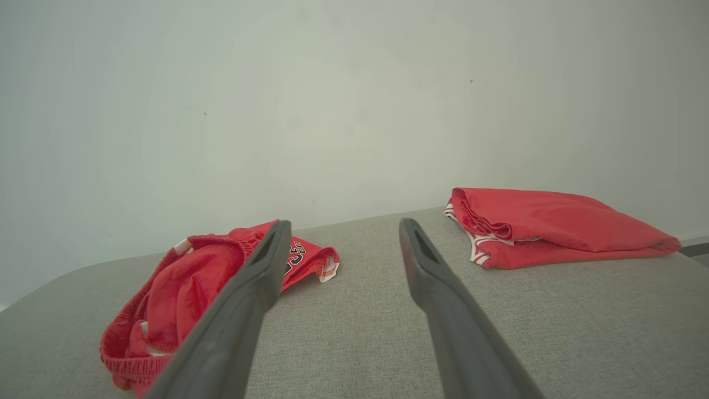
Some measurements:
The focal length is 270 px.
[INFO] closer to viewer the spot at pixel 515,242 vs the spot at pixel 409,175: the spot at pixel 515,242
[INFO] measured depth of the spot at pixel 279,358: 0.243 metres
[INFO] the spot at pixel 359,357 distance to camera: 0.231 metres
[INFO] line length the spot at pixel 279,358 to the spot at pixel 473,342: 0.225 metres
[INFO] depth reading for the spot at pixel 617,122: 0.554 metres
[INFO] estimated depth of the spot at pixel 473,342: 0.063 metres
